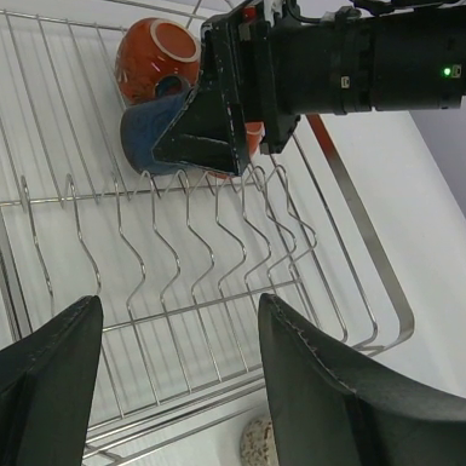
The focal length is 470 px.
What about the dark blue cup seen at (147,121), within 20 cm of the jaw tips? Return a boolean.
False

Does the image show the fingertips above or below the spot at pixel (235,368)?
In the image, the fingertips are above the spot at pixel (235,368).

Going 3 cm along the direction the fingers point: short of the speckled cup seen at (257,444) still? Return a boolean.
True

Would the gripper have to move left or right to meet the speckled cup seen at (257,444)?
Right, judging by the image.

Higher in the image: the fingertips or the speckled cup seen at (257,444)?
The fingertips are higher in the image.

